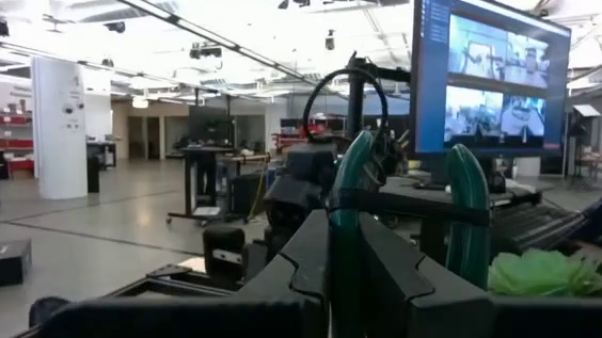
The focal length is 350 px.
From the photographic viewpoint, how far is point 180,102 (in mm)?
6180

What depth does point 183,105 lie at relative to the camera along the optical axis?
6292 mm

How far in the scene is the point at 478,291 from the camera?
5.9cm

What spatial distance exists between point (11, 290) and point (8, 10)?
3599 millimetres

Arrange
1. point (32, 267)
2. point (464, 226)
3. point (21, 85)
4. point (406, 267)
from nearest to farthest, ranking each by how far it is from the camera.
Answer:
point (406, 267), point (464, 226), point (32, 267), point (21, 85)

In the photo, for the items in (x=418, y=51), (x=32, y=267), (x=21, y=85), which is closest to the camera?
(x=418, y=51)

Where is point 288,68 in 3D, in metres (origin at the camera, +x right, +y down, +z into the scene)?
(-0.196, -1.626, 5.599)

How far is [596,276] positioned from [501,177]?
0.685 metres

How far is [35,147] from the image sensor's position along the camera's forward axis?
5069 millimetres

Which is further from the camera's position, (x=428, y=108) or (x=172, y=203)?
(x=172, y=203)

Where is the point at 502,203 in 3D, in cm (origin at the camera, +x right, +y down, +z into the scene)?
(52.1, 8.8, 87.6)

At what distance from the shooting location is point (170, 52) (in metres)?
5.786

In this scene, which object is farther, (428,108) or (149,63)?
(149,63)

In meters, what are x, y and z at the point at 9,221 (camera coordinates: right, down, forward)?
(-3.560, 0.639, 4.279)

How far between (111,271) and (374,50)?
4.456m

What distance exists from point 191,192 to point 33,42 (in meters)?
3.200

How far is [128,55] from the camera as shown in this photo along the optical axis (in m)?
5.697

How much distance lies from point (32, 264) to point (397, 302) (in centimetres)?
395.1

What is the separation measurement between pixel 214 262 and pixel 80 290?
2881mm

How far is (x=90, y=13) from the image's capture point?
13.826 feet

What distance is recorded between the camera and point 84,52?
17.963 ft

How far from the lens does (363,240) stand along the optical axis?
0.282 ft
